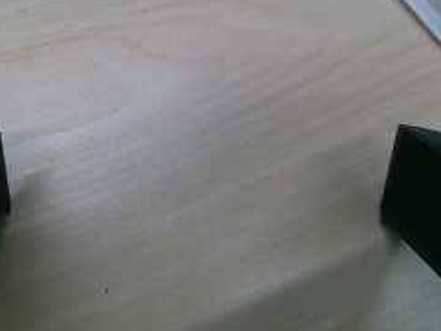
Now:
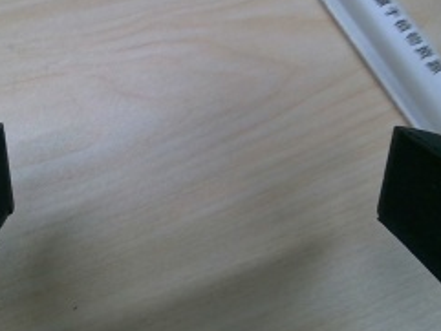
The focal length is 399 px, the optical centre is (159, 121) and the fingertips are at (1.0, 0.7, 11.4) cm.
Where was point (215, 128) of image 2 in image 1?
[253, 90]
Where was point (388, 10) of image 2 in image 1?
out of view
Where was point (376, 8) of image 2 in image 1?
out of view
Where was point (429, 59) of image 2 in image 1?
out of view
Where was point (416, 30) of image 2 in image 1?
out of view
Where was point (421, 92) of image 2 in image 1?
out of view
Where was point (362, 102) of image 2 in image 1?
[416, 58]
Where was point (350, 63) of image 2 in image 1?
[399, 17]
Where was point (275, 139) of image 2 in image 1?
[322, 100]
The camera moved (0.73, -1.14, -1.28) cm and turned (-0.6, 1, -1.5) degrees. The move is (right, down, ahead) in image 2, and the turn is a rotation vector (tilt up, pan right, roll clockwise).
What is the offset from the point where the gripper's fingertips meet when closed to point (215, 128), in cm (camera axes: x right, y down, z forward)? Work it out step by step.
In image 1: (253, 90)
Lens distortion: small
Without the rotation = (253, 90) rotated by (0.6, -1, 1.5) degrees = (247, 88)
Shift in y = 88 - 128 = -40 px
Pixels from centre = 88 - 121 = -33 px
Depth = (focal length * move down - pixels from centre * move ahead) / shift = (399 * (-1.14) - (-33) * (-1.28)) / (-40) = (-454.86 - 42.24) / (-40) = -497.1 / (-40) = 12.4 cm
Right of the camera = (x - centre x) * depth / focal length = (215 - 159) * 12.4 / 399 = 1.7 cm
Down from the camera = (y - centre y) * depth / focal length = (128 - 121) * 12.4 / 399 = 0.2 cm
From the fingertips = (right, down, depth) - fingertips = (1.7, 0.2, 12.4) - (1.0, 0.7, 11.4) = (0.7, -0.5, 1.0) cm
Between the fingers? maybe
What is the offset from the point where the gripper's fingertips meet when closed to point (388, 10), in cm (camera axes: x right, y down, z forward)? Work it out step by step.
In image 1: out of view, so can't triangulate
Estimated depth: about 13.3 cm
Right of the camera = (x - centre x) * depth / focal length = (388 - 159) * 13.3 / 399 = 7.6 cm
Down from the camera = (y - centre y) * depth / focal length = (10 - 121) * 13.3 / 399 = -3.7 cm
From the fingertips = (right, down, depth) - fingertips = (7.6, -3.7, 13.3) - (1.0, 0.7, 11.4) = (6.6, -4.4, 1.9) cm
Between the fingers? no
